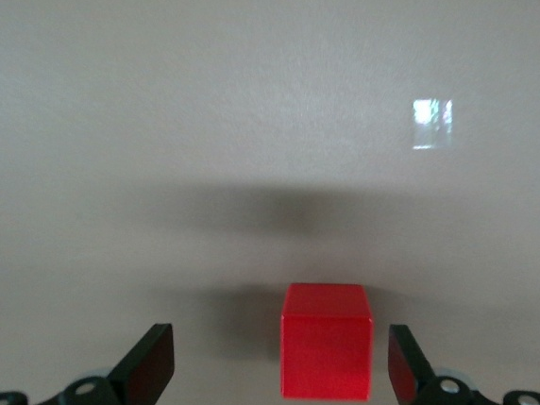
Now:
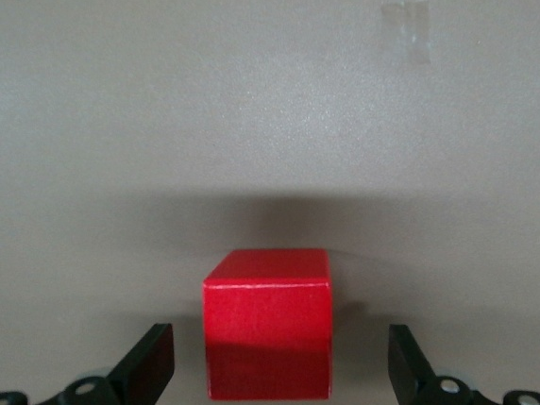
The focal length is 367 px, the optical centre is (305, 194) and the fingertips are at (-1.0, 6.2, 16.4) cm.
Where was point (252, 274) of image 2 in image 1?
[316, 307]
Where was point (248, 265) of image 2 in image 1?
[310, 300]
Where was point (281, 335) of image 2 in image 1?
[337, 354]
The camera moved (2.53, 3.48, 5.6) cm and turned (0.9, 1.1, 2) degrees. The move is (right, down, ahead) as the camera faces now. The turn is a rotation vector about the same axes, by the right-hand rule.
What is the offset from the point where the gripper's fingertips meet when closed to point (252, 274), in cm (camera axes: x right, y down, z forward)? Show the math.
Match in image 1: (316, 307)
Lens distortion: small
Corrected for the turn = (316, 307) rotated by (-0.9, -1.1, -2) degrees = (313, 313)
Shift in x = 313 − 252 = 61 px
Pixels from centre = 313 − 305 = 8 px
Depth = (focal length × move right − pixels from centre × move ahead) / shift = (367 × 2.53 − 8 × 5.6) / 61 = (928.51 − 44.8) / 61 = 883.71 / 61 = 14.5 cm
Right of the camera = (x − centre x) × depth / focal length = (252 − 305) × 14.5 / 367 = -2.1 cm
Down from the camera = (y − centre y) × depth / focal length = (274 − 194) × 14.5 / 367 = 3.2 cm
Offset = (right, down, depth) − fingertips = (-2.1, 3.2, 14.5) − (-1.0, 6.2, 16.4) = (-1.1, -3.0, -1.9) cm
Would closing now pinch that exact spot? no
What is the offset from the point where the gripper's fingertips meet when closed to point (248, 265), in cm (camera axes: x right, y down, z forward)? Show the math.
Match in image 1: (310, 300)
Lens distortion: small
Corrected for the turn = (310, 300) rotated by (-0.9, -1.1, -2) degrees = (307, 306)
Shift in x = 307 − 248 = 59 px
Pixels from centre = 307 − 305 = 2 px
Depth = (focal length × move right − pixels from centre × move ahead) / shift = (367 × 2.53 − 2 × 5.6) / 59 = (928.51 − 11.2) / 59 = 917.31 / 59 = 15.5 cm
Right of the camera = (x − centre x) × depth / focal length = (248 − 305) × 15.5 / 367 = -2.4 cm
Down from the camera = (y − centre y) × depth / focal length = (265 − 194) × 15.5 / 367 = 3.0 cm
Offset = (right, down, depth) − fingertips = (-2.4, 3.0, 15.5) − (-1.0, 6.2, 16.4) = (-1.4, -3.2, -0.9) cm
Would closing now pinch that exact spot? no
